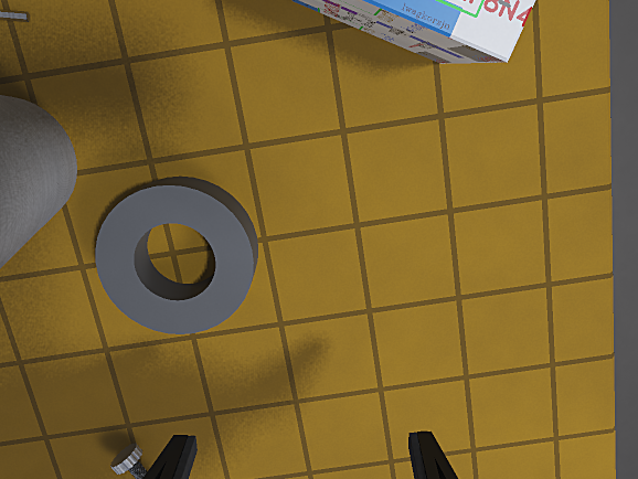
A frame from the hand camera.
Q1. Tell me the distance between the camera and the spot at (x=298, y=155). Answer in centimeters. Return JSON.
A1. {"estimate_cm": 24.0}

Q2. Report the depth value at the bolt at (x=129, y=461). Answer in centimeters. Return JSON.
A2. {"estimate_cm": 26.6}

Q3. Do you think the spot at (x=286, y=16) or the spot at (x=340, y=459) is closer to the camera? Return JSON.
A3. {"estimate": "spot at (x=286, y=16)"}

